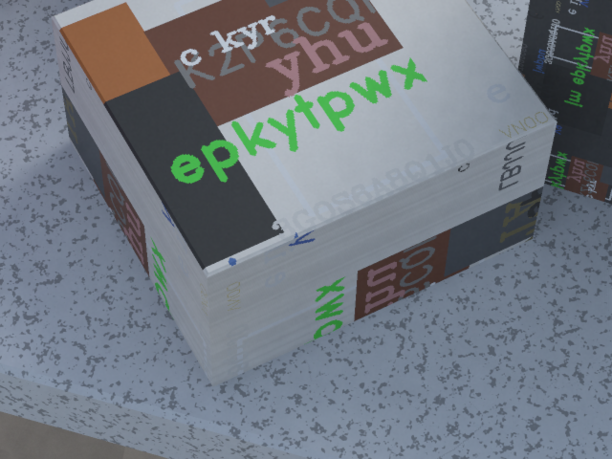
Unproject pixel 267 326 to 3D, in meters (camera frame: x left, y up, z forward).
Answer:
(0.011, -0.027, 0.548)

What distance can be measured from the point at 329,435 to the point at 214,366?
0.04m

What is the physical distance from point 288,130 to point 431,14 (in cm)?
5.8

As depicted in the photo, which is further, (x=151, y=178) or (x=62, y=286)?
(x=62, y=286)

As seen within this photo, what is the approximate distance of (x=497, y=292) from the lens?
0.58 meters

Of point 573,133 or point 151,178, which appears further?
point 573,133

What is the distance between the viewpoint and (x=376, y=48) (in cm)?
55.1

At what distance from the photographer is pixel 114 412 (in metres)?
0.56

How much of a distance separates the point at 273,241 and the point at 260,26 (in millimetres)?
73

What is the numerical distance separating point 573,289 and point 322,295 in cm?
8.1

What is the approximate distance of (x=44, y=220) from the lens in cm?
59.1

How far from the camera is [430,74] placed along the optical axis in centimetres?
54.6

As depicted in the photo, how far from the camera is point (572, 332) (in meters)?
0.57

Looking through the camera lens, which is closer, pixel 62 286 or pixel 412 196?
pixel 412 196

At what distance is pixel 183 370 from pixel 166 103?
8.0cm

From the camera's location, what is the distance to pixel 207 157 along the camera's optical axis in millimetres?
529

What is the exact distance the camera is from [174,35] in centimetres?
55.2

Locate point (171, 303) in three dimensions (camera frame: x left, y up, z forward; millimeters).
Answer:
(39, -22, 566)

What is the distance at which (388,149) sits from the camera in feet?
1.75

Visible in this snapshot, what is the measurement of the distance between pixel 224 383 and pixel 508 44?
155mm

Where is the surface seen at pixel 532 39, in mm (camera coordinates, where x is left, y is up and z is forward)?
(-64, 54, 547)
